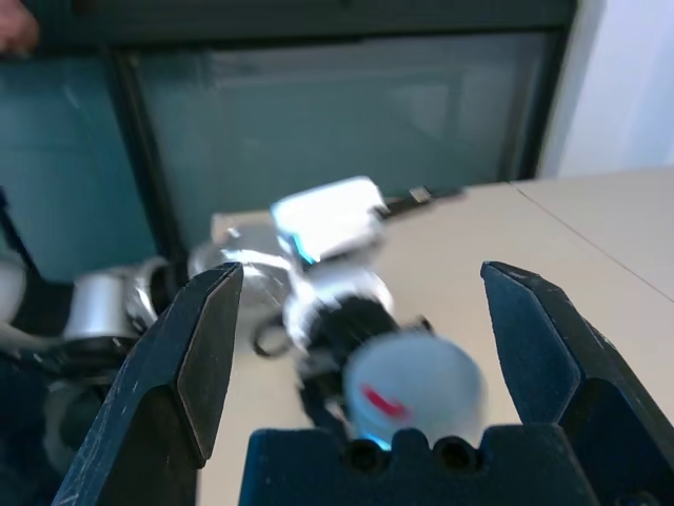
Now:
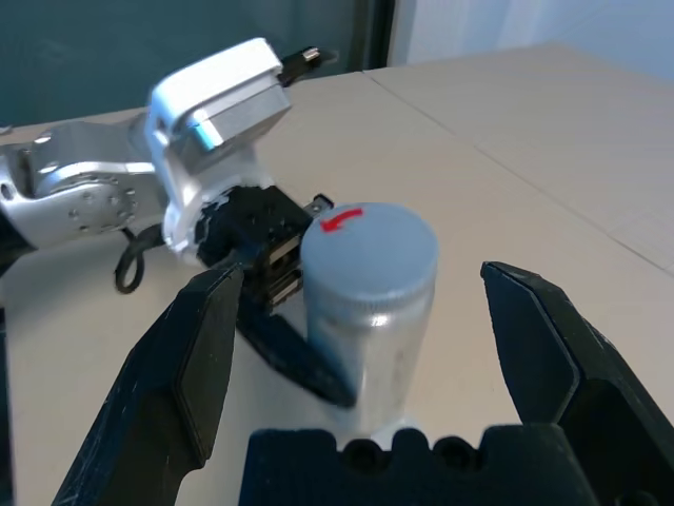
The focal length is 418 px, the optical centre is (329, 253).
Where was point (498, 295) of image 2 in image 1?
on the gripper
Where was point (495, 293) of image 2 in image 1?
on the gripper
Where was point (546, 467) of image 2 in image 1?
on the gripper
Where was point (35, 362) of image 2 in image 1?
hidden
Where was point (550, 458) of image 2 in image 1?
on the gripper
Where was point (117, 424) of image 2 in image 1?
on the gripper
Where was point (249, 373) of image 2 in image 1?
hidden
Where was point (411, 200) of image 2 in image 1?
hidden
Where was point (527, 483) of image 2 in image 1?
on the gripper
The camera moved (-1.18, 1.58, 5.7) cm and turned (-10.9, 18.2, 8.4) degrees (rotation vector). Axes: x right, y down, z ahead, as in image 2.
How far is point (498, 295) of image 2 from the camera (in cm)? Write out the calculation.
In image 1: it moves with the camera, so can't triangulate
Depth ≈ 11.6 cm
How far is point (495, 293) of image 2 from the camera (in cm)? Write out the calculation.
In image 1: it moves with the camera, so can't triangulate
Depth ≈ 11.9 cm
